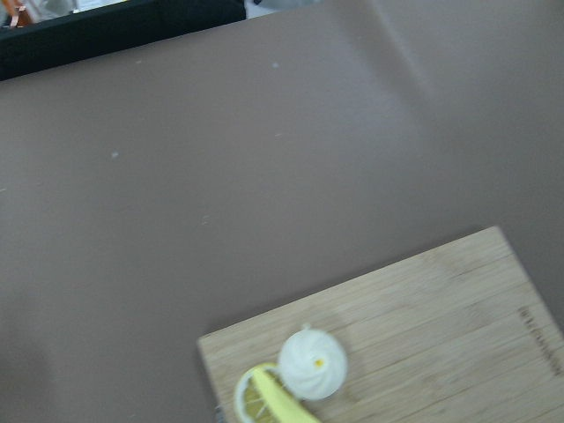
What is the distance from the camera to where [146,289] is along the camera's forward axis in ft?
1.334

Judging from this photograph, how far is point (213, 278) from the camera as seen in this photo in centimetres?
41.3

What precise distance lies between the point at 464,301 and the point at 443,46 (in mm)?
322

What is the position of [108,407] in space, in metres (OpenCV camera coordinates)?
(-0.158, 0.176, 0.372)

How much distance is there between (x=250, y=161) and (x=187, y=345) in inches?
7.98

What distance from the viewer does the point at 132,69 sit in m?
0.485

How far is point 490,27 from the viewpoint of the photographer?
53.2cm

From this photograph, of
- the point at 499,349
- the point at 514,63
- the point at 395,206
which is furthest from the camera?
the point at 514,63

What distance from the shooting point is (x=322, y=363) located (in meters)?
0.342

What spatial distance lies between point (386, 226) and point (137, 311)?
26.8 cm

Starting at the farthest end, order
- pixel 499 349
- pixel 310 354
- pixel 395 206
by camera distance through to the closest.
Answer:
pixel 395 206 → pixel 499 349 → pixel 310 354

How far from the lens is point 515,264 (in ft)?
1.371

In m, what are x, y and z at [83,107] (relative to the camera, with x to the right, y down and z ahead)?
(-0.226, -0.121, 0.466)

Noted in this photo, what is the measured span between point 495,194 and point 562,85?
185 millimetres

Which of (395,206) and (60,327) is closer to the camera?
(60,327)

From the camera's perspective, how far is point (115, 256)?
415 millimetres

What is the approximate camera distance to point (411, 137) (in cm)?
47.6

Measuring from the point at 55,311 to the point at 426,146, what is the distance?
429 millimetres

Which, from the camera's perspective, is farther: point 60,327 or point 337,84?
point 337,84

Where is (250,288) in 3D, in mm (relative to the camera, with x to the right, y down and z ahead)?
(-32, 75, 412)

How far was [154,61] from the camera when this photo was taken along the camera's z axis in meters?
0.490

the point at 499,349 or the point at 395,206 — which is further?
the point at 395,206
